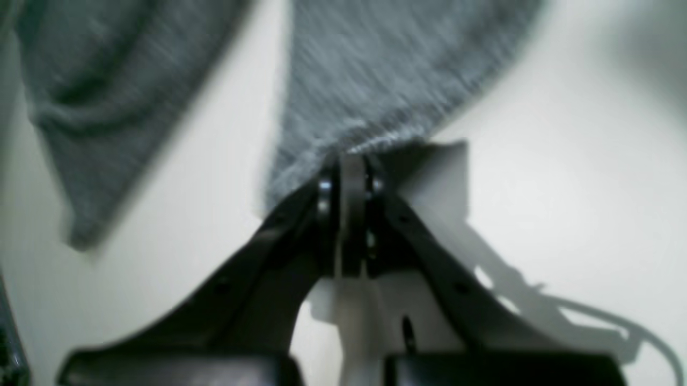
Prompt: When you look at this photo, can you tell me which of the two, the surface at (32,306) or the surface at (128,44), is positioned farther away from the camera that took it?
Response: surface at (32,306)

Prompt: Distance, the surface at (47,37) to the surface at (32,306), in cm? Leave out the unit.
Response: 31.6

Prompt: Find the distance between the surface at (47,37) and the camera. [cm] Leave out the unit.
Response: 27.9

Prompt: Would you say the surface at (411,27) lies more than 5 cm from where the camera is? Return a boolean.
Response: True

